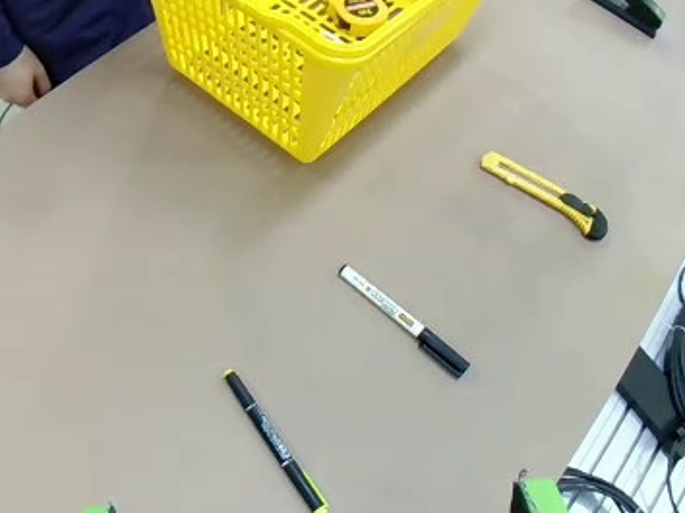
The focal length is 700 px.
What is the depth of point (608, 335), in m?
0.604
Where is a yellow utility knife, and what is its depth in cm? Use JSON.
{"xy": [589, 219], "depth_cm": 64.5}
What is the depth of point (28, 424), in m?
0.520
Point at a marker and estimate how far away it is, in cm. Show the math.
Pixel: (434, 345)
Edge pixels: (342, 267), (464, 371)
Span in pixels = √((464 - 342)² + (371 - 267)²) = 160 px
Physical span ≈ 13.7 cm
Distance = focal length × physical span / span in pixels = 700 × 13.7 / 160 = 59.9 cm
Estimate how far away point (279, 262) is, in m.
0.604
